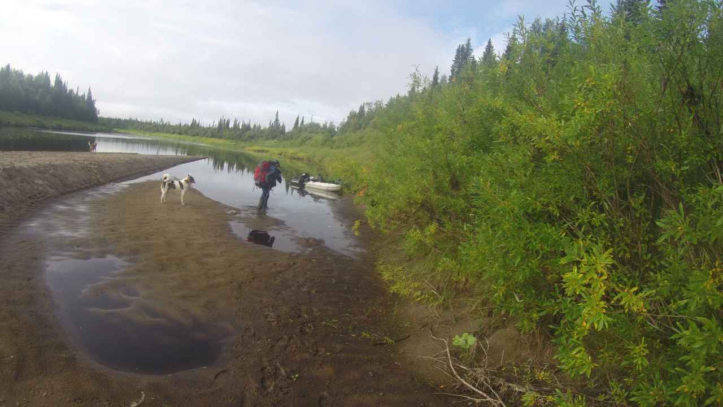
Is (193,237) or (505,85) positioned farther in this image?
(193,237)

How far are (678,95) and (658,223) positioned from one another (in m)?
1.67

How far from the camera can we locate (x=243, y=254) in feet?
33.8

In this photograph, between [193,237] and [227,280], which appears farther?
[193,237]

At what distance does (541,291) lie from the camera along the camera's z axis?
4.44 m

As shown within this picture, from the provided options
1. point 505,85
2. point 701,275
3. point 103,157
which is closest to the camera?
point 701,275

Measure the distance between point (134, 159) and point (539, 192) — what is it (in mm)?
34532

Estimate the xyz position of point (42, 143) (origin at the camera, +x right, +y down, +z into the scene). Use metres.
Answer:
(-31.92, -6.02, 37.16)

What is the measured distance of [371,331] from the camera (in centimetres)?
661

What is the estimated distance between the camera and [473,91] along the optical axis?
8.16 meters

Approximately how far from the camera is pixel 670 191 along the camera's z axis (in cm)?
333

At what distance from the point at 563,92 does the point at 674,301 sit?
2.69m

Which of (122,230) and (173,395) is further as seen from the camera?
(122,230)

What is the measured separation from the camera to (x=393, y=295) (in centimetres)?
850

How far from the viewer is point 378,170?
13.0m

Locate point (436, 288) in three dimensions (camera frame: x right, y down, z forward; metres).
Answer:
(1.54, 1.75, 7.64)

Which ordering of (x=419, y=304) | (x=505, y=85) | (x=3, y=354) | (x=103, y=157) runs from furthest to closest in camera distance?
(x=103, y=157), (x=419, y=304), (x=505, y=85), (x=3, y=354)

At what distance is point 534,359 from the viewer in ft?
15.3

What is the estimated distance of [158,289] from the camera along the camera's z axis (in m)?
7.27

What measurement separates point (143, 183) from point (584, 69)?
2400 centimetres

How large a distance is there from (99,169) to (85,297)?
62.6ft

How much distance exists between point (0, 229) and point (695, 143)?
1395cm

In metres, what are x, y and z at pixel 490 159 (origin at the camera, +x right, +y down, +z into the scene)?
(1.58, -0.54, 4.54)
